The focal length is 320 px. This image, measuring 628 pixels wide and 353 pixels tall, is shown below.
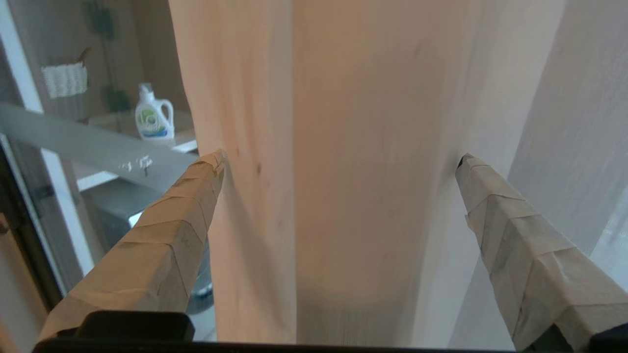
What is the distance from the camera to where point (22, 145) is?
65.6cm

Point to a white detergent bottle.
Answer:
(154, 118)

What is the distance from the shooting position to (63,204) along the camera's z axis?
77.4 centimetres

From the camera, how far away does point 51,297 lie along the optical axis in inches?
31.20

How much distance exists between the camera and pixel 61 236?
77.6cm

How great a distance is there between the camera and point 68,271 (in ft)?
2.650
